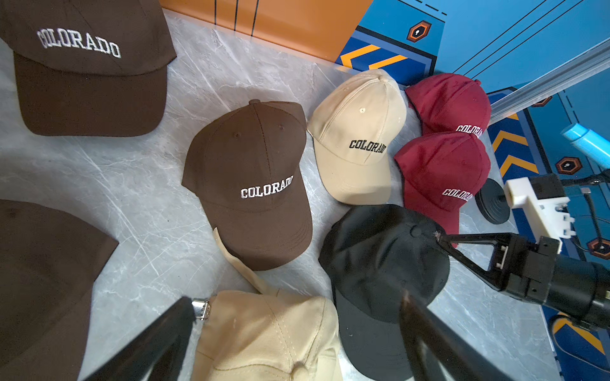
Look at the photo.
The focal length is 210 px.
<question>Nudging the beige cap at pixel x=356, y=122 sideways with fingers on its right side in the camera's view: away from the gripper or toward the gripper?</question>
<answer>toward the gripper</answer>
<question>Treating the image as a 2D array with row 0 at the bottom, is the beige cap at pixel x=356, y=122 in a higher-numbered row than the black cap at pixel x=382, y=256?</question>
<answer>yes</answer>
